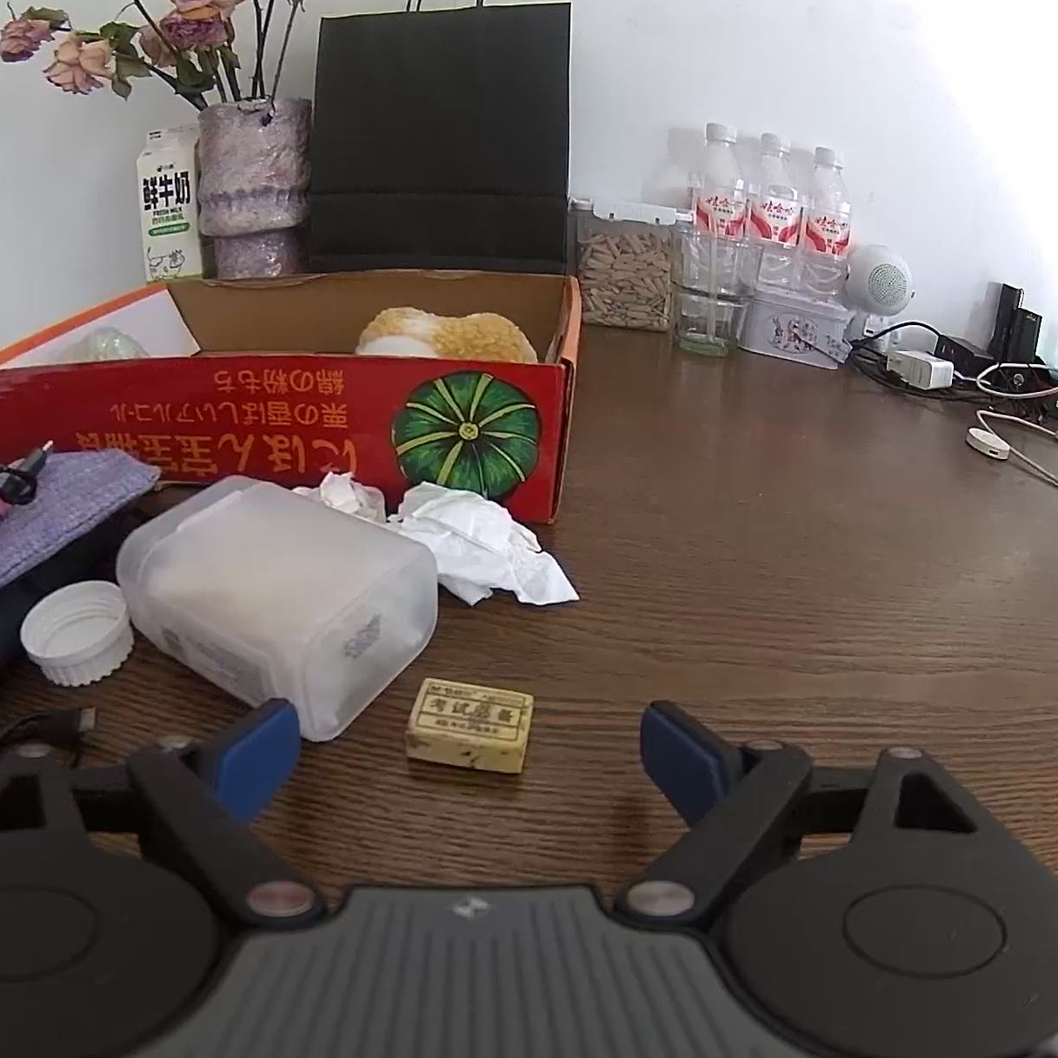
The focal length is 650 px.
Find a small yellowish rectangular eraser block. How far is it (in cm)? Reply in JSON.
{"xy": [470, 724], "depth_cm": 16.6}
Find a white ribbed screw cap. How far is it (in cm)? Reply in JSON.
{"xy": [77, 633], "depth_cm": 18.6}
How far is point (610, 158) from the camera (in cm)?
59.3
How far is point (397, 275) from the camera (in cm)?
43.2
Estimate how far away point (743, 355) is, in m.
0.542
